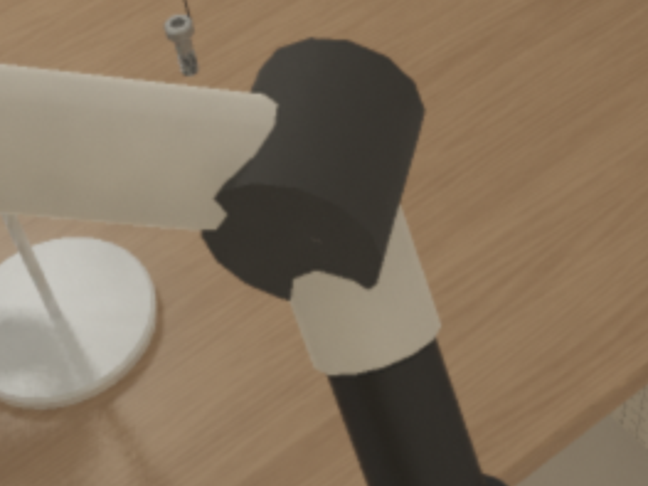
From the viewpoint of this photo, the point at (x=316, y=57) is 42.7 cm away.
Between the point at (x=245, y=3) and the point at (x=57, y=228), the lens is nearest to the point at (x=57, y=228).
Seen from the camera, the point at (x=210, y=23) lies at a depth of 112.1 cm.
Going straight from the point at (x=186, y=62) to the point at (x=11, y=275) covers 27.2 cm.
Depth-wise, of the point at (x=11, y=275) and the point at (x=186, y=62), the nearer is the point at (x=186, y=62).
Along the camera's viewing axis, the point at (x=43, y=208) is 39.7 cm out.
